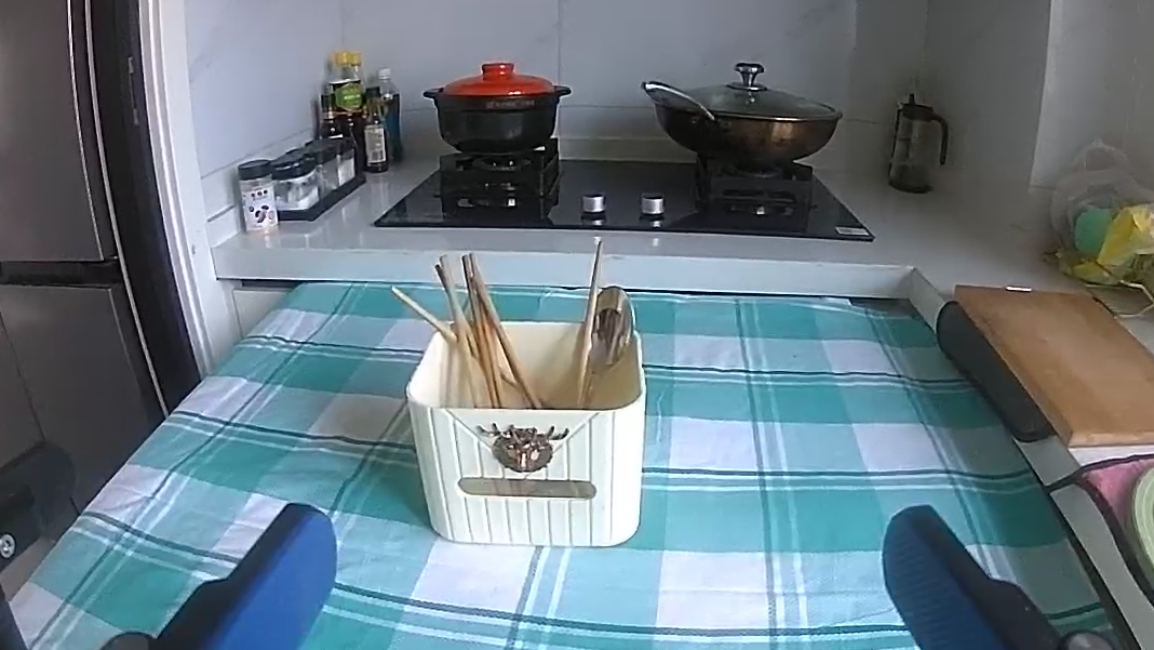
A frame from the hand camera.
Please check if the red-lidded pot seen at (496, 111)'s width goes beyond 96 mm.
Yes
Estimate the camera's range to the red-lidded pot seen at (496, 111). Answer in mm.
1039
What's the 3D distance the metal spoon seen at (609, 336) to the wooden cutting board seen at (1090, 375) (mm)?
486
